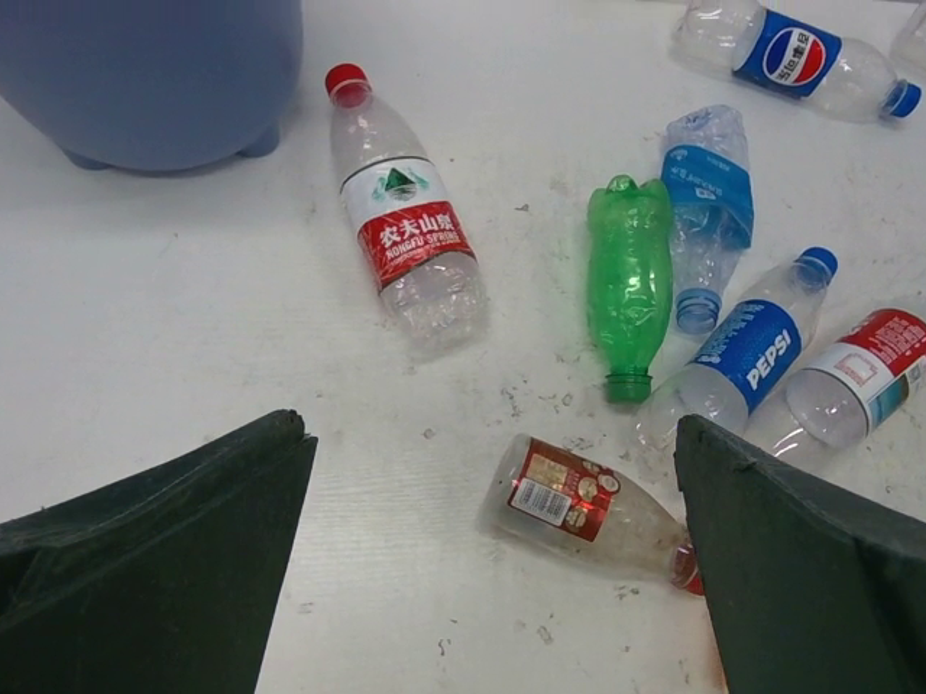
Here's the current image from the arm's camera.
When the green bottle at pixel (630, 210) is spotted before the red cap at pixel (345, 73) during a straight side-to-side glance across the photo, toward which side, left or right, is the glance moving?
(A) left
(B) right
(A)
If the photo is flipped horizontally, on which side of the red cap at pixel (345, 73) would the green bottle at pixel (630, 210) appear: left or right?
(A) right
(B) left
(B)
